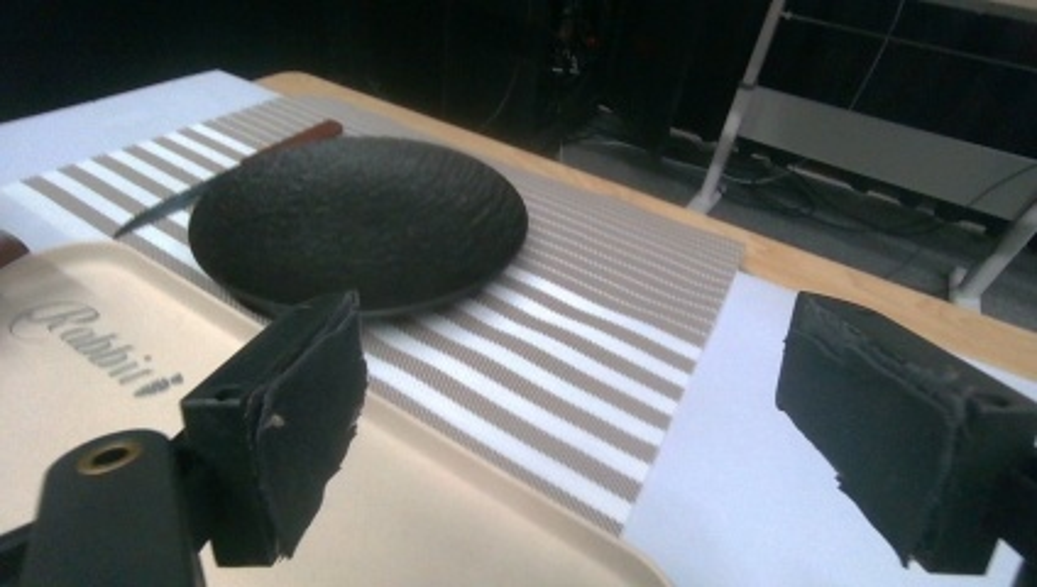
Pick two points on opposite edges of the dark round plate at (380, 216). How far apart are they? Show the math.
Actual size ≈ 20.4 cm
Edges: (189, 226), (527, 226)
Size in the image = 527 − 189 = 338 px
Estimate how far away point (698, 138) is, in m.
2.110
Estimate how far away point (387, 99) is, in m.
1.586
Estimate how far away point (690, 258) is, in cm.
38.2
